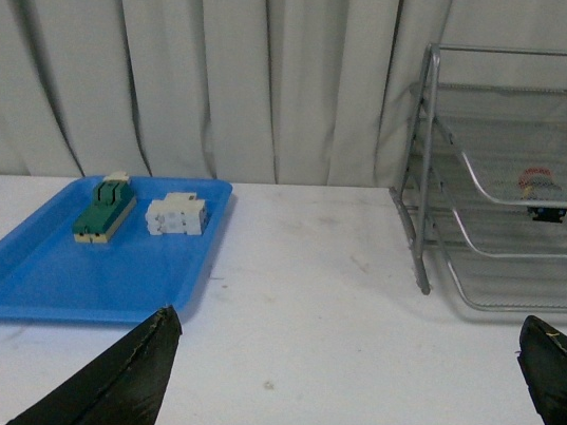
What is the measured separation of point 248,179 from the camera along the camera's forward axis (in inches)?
29.22

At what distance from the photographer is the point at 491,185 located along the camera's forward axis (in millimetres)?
396

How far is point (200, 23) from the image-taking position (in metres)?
0.605

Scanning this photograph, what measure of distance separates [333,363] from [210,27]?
0.475 meters

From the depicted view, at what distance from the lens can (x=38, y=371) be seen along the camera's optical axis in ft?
1.329

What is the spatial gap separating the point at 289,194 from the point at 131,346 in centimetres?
63.6

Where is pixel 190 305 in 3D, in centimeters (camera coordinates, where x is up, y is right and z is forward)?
(-10.5, -10.5, 48.1)

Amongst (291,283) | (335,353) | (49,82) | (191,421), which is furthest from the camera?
(49,82)

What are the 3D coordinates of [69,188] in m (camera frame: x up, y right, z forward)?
(0.038, -0.337, 0.680)

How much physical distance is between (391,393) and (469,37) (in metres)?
0.496

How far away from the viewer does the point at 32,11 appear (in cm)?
61.9

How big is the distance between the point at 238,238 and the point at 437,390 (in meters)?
0.328

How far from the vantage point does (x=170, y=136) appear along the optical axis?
0.700 metres

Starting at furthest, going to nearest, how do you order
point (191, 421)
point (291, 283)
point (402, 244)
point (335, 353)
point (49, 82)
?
point (49, 82) → point (402, 244) → point (291, 283) → point (335, 353) → point (191, 421)

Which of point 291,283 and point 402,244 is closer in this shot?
point 291,283

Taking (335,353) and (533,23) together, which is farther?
(533,23)

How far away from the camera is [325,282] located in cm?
51.5

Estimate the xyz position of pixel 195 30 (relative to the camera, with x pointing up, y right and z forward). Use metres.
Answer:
(0.258, -0.124, 0.607)

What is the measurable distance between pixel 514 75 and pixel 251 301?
50.3cm

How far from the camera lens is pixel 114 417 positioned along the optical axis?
74mm

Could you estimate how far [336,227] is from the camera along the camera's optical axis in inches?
24.62

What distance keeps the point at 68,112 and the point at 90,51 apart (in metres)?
0.111

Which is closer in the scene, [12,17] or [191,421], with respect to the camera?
[191,421]
